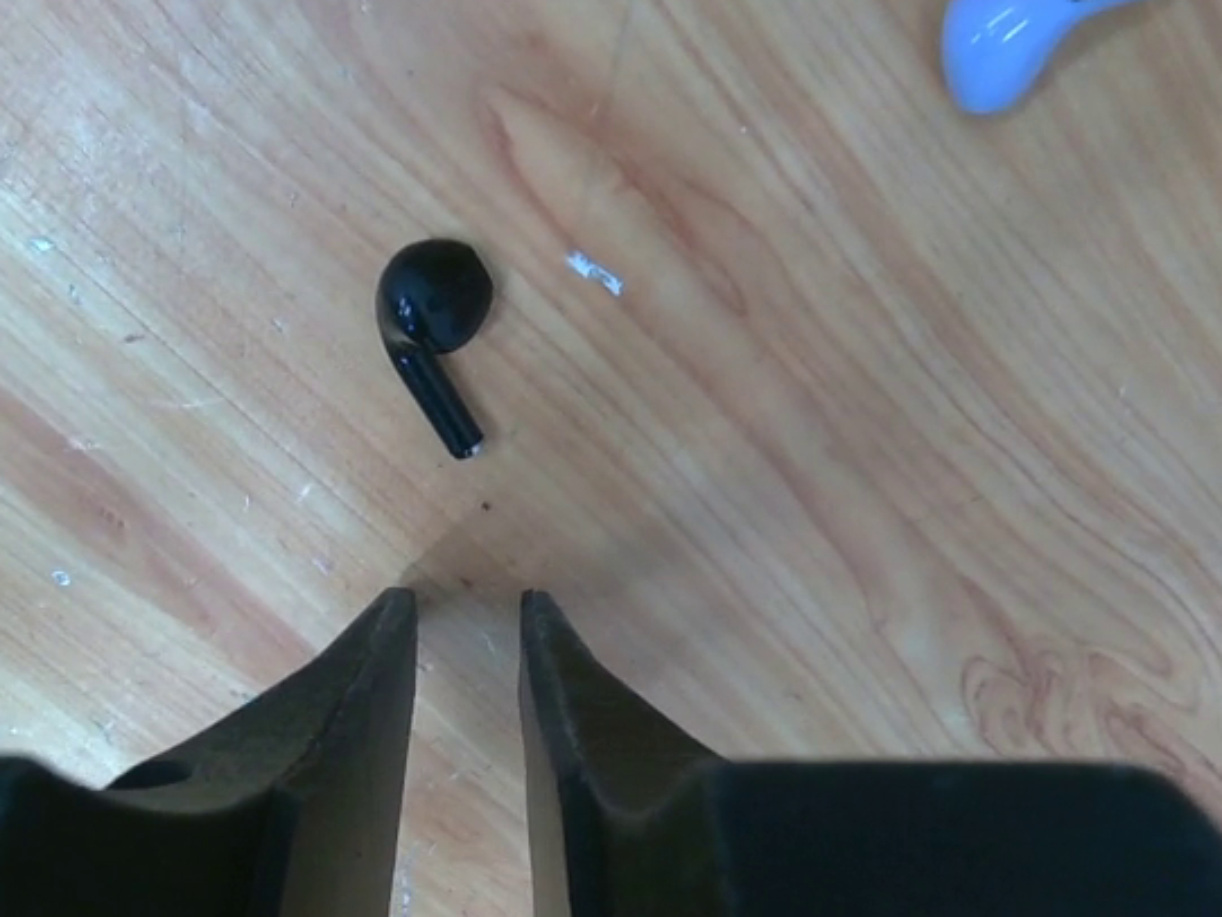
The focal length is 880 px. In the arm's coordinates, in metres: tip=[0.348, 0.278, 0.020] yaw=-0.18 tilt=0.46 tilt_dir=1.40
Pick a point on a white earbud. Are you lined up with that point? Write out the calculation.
White earbud: at (1010, 16)
Going straight down, the gripper lands at: (466, 603)
Error right in the image: about 0.066 m
Error up in the image: about 0.088 m
Image right, in the arm's axes = (cos(yaw), sin(yaw)) = (cos(-0.18), sin(-0.18)) = (0.984, -0.179)
Image up, in the arm's axes = (-sin(yaw), cos(yaw)) = (0.179, 0.984)
Move = error right * image right + error up * image up = 0.066 * (0.984, -0.179) + 0.088 * (0.179, 0.984) = (0.081, 0.075) m
New position = tip + move = (0.348, 0.278) + (0.081, 0.075) = (0.429, 0.353) m
Length of the move = sqrt(0.081^2 + 0.075^2) = 0.110 m
Lined up (within 0.02 m)? 0.110 >= 0.02, so no
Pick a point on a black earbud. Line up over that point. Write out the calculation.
Black earbud: at (432, 299)
Going straight down, the gripper lands at: (466, 603)
Error right in the image: about -0.004 m
Error up in the image: about 0.053 m
Image right, in the arm's axes = (cos(yaw), sin(yaw)) = (cos(-0.18), sin(-0.18)) = (0.984, -0.179)
Image up, in the arm's axes = (-sin(yaw), cos(yaw)) = (0.179, 0.984)
Move = error right * image right + error up * image up = -0.004 * (0.984, -0.179) + 0.053 * (0.179, 0.984) = (0.006, 0.053) m
New position = tip + move = (0.348, 0.278) + (0.006, 0.053) = (0.354, 0.331) m
Length of the move = sqrt(0.006^2 + 0.053^2) = 0.053 m
Lined up to begin with (within 0.02 m)? 0.053 >= 0.02, so no
